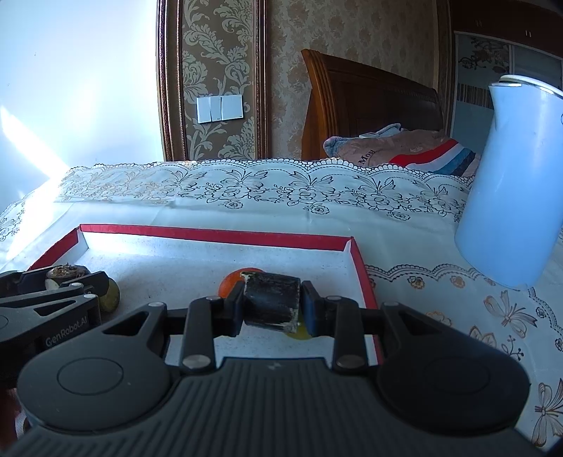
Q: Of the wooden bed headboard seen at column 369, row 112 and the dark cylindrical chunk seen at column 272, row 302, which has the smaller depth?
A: the dark cylindrical chunk
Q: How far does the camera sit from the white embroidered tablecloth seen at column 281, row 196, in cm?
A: about 41.3 cm
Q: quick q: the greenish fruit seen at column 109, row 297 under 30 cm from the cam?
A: yes
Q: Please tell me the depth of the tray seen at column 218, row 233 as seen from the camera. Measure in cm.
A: about 25.9 cm
